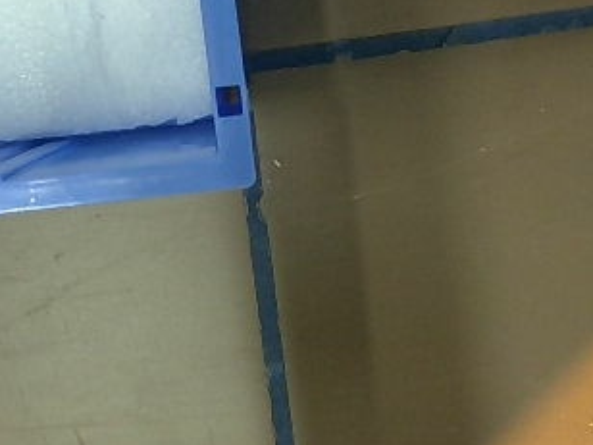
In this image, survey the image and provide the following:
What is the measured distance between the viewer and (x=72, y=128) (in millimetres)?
391

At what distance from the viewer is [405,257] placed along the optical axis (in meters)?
0.45

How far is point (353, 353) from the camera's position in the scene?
0.45m

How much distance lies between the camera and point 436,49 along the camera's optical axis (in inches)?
16.90

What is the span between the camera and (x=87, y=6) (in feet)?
1.26

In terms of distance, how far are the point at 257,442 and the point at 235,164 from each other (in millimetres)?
208

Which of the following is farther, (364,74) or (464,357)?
(464,357)

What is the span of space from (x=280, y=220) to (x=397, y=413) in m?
0.12

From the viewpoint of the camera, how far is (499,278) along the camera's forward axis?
0.45 metres

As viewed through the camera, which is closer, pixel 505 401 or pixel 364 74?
pixel 364 74

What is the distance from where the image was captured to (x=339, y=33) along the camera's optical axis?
1.393ft

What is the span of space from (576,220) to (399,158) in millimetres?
93

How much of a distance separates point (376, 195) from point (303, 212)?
1.44 inches

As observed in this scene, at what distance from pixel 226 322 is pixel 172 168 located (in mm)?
165

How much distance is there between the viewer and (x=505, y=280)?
0.45 m

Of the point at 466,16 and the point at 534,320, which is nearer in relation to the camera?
the point at 466,16

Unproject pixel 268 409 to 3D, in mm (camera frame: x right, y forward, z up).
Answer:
(-14, 454, -95)

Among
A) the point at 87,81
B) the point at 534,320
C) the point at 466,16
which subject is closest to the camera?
the point at 87,81

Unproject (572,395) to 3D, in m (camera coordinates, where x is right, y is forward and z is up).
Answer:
(0.140, 0.465, -0.088)

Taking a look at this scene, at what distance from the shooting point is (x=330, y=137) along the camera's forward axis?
43.3 centimetres

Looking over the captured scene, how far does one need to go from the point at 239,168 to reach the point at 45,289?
183 mm

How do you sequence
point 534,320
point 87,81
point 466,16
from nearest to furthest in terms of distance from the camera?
point 87,81 < point 466,16 < point 534,320

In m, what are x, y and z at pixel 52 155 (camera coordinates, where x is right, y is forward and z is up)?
(-0.099, 0.359, 0.028)
